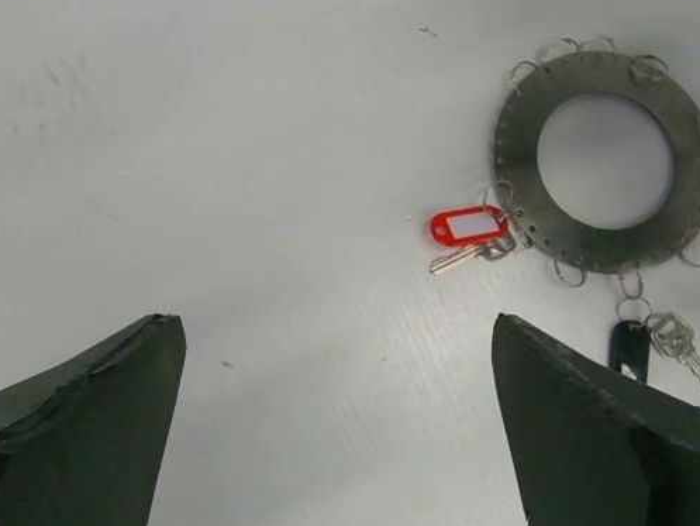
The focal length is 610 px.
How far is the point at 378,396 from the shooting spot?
34.7cm

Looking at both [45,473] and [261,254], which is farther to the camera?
[261,254]

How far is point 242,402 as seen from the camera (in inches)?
13.62

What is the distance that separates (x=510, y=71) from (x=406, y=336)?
0.568ft

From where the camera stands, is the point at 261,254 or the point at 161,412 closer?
the point at 161,412

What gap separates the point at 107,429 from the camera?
0.104 meters

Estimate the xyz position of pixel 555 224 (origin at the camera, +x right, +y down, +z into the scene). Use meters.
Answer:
(0.120, -0.022, 0.360)

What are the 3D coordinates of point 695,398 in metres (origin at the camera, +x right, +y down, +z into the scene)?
(0.196, 0.077, 0.350)

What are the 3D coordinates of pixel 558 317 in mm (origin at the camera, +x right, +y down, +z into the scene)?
(120, 32, 354)

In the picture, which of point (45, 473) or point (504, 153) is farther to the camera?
point (504, 153)

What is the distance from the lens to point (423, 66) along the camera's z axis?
0.372 meters

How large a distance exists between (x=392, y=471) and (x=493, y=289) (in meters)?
0.118

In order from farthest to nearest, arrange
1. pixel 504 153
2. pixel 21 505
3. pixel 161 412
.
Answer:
pixel 504 153, pixel 161 412, pixel 21 505

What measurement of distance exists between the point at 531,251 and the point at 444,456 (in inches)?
5.00

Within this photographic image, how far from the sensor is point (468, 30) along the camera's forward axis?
37.5cm

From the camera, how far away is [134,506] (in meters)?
0.118

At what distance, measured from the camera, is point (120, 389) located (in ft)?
0.360

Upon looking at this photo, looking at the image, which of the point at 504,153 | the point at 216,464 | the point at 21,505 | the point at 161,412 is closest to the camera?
the point at 21,505

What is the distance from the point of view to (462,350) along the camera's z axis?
351 millimetres

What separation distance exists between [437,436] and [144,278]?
19.0 centimetres

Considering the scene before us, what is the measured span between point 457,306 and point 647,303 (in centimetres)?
11.1

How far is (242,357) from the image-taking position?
34.9 cm

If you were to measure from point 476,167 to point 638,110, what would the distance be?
4.20 inches
